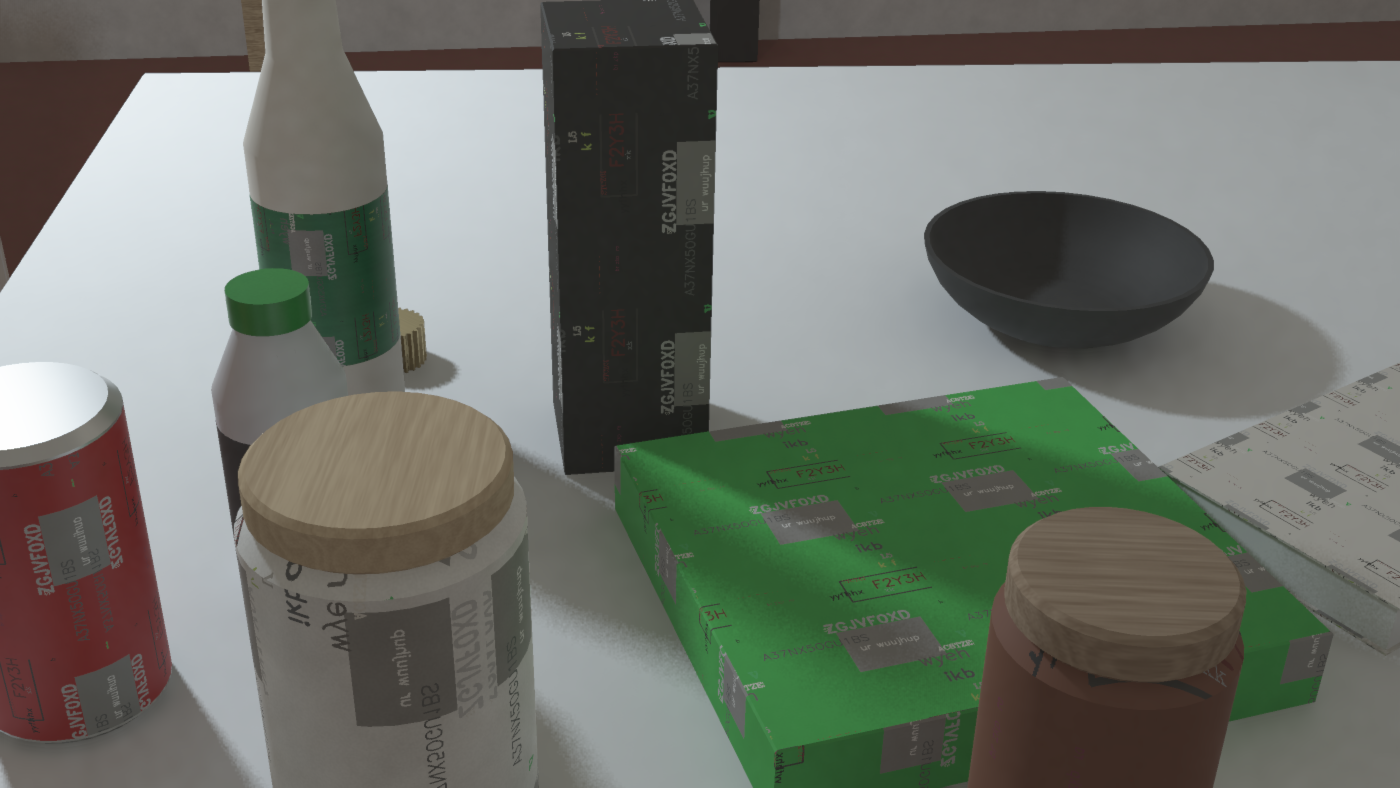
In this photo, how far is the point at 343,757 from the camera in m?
0.458

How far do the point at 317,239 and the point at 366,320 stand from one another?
0.153 ft

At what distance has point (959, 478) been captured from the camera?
665 millimetres

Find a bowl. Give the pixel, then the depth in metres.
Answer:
(1066, 266), 0.903 metres

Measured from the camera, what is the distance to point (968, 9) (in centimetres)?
404.6

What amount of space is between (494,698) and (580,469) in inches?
10.26

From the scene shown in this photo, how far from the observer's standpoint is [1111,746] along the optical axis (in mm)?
413

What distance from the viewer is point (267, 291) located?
58.2cm

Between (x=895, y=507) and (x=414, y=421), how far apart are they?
0.790ft

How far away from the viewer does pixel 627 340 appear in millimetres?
693

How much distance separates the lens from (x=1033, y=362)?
2.700ft

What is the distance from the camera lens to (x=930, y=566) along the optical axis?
611mm

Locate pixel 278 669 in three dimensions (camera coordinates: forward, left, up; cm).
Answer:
(45.2, 11.9, -7.8)

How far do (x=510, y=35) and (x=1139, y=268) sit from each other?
3.199 metres

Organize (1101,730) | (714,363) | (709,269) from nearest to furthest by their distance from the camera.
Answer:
(1101,730)
(709,269)
(714,363)

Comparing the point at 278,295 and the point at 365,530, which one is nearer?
the point at 365,530

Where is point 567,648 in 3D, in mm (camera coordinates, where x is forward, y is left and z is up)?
(617, 51, -98)

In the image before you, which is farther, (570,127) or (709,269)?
(709,269)
